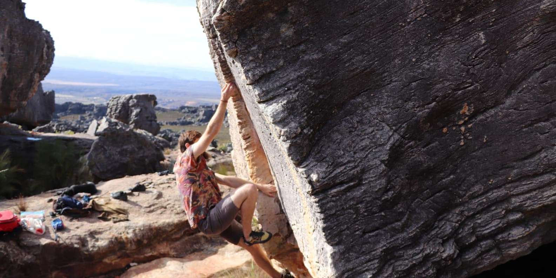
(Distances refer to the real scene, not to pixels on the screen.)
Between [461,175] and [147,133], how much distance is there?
17021mm

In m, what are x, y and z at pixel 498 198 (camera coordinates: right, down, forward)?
(2.35, 0.64, 4.70)

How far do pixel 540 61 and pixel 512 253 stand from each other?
208 cm

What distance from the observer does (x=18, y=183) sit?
13227 mm

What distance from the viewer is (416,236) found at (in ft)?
15.0

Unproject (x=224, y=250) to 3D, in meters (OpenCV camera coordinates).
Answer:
(-1.09, 2.27, 8.97)

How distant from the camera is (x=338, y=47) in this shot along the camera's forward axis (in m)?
4.39

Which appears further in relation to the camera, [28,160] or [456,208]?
[28,160]

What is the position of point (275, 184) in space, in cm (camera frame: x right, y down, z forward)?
(-4, 71, 693)

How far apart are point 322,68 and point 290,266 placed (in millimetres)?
4165

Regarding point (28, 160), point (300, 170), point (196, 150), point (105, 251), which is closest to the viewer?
point (300, 170)

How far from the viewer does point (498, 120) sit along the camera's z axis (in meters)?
4.64

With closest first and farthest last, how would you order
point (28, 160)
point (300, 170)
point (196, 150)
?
point (300, 170) → point (196, 150) → point (28, 160)

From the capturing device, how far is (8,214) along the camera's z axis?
7.86 meters

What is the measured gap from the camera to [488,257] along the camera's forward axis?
189 inches

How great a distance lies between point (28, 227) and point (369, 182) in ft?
21.8

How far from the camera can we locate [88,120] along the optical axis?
63781 millimetres

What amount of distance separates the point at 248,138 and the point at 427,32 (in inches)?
138

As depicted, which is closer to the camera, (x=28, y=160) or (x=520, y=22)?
(x=520, y=22)

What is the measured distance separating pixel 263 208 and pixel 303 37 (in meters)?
3.67

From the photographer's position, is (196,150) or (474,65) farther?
(196,150)

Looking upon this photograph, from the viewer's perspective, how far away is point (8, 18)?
15359 mm

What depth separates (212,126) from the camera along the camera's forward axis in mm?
5773
